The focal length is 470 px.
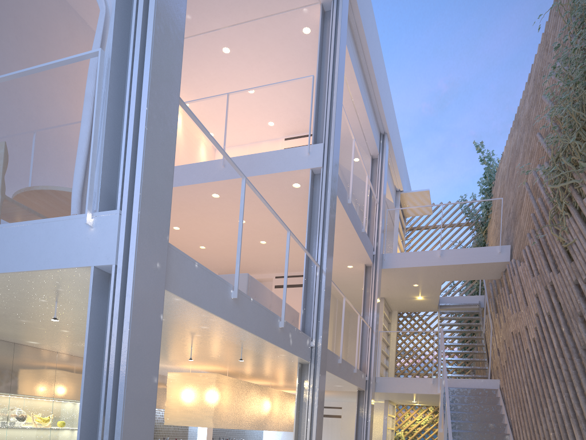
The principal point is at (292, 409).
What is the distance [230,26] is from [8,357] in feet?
9.52

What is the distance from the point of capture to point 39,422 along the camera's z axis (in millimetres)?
3298

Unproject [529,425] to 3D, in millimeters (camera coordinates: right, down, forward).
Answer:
(1737, 116, 3464)

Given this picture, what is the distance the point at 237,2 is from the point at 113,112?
8.77 ft

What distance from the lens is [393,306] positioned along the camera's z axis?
6.51 metres

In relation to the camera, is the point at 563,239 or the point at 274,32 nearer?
the point at 563,239

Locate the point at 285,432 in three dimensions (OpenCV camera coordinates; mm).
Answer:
(-118, 347, 7202)

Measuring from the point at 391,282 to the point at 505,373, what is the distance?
1.77 m

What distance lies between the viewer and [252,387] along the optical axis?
417 centimetres

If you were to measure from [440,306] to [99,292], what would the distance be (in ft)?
18.7

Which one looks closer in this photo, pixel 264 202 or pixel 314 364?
pixel 264 202

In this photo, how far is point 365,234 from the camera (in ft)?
14.9

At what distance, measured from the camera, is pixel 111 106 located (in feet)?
4.76

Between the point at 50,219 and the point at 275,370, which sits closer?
the point at 50,219

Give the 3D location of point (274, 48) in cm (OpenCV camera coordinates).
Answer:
(-14, -282, 368)

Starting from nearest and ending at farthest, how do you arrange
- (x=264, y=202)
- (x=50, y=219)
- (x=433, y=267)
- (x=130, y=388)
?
(x=130, y=388)
(x=50, y=219)
(x=264, y=202)
(x=433, y=267)

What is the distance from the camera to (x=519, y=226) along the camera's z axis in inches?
172

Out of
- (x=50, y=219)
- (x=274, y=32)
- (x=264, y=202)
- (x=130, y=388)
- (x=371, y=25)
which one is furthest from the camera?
(x=371, y=25)

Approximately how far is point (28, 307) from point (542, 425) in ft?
9.77

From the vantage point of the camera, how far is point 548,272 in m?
3.12

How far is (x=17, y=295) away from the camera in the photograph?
6.01 feet

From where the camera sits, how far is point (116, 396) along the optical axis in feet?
4.51

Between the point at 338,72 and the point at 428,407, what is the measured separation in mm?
4419
